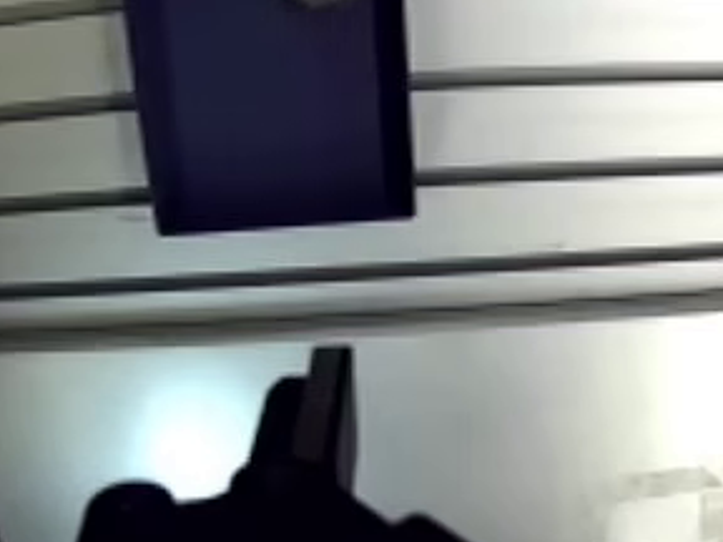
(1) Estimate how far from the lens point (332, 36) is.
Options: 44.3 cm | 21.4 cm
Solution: 44.3 cm
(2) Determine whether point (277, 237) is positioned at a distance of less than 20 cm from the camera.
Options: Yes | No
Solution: No
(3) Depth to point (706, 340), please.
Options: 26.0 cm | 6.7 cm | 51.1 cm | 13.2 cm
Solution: 51.1 cm
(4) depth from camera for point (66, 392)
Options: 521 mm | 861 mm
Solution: 521 mm
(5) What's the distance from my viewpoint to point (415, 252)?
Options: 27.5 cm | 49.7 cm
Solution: 49.7 cm
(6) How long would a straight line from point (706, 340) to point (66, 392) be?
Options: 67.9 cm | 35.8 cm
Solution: 35.8 cm
